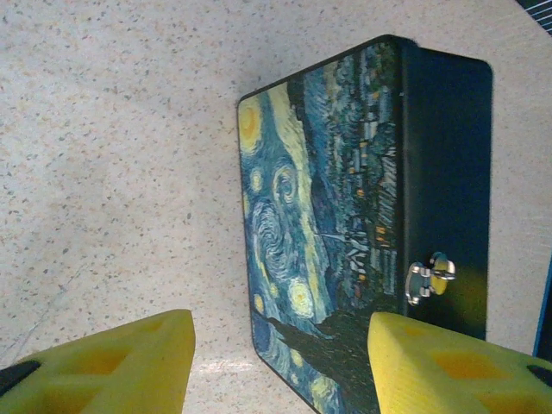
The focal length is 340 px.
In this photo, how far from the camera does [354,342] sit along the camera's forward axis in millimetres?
200

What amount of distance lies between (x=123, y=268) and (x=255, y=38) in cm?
23.1

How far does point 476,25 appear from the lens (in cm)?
46.4

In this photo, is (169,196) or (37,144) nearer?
(37,144)

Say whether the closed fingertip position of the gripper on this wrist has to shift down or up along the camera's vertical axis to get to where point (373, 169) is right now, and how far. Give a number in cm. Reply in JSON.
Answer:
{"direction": "up", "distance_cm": 5.3}

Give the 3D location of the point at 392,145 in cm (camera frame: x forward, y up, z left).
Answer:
(16.2, 3.0, -5.7)

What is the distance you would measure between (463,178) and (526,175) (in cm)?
50.4

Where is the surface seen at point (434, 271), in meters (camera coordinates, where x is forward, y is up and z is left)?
(0.173, -0.033, -0.082)

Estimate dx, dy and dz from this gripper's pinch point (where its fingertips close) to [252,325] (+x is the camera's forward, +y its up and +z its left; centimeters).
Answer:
(23.2, -8.1, 2.4)

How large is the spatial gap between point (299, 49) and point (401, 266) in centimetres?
24.8

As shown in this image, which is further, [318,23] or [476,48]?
[476,48]

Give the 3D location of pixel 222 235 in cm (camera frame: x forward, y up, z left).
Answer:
(30.7, -2.7, 4.8)

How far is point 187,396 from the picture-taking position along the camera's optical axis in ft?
0.996

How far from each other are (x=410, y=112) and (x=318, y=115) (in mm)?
61

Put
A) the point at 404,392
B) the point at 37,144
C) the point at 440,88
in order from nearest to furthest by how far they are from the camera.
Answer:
1. the point at 404,392
2. the point at 440,88
3. the point at 37,144

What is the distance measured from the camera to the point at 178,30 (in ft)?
0.892

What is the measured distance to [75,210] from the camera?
0.248 metres

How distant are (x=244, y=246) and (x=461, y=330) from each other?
0.189 metres

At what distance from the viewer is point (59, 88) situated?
236 mm

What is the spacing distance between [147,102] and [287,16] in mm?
159

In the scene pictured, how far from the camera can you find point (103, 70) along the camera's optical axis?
0.248 metres

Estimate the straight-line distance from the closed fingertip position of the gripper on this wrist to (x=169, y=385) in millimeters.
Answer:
32

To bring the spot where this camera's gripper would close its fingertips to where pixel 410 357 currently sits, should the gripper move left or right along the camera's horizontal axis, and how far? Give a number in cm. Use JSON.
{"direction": "right", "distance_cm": 2.5}

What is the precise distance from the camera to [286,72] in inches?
12.75

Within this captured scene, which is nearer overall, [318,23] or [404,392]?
[404,392]

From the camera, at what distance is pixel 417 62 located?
0.524ft

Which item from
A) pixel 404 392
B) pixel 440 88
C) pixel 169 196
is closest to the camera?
pixel 404 392
